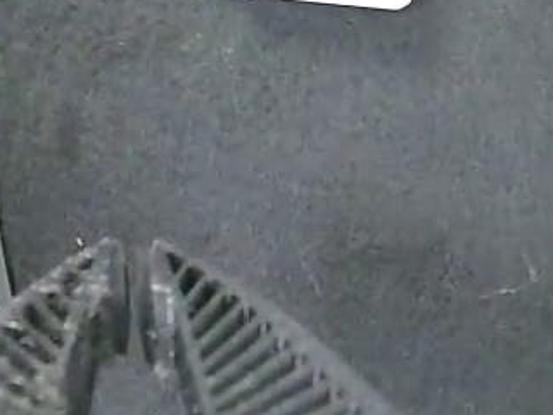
Give the depth of pixel column 127, row 114 relative to the camera. (Unit: centimetres)
=> approx. 18.9 centimetres
Straight-line distance, pixel column 66, row 279 to pixel column 336, row 113 in centimetres?
=> approx. 9.5 centimetres
distance camera pixel column 66, row 279
(Unit: centimetres)
=> approx. 12.0 centimetres
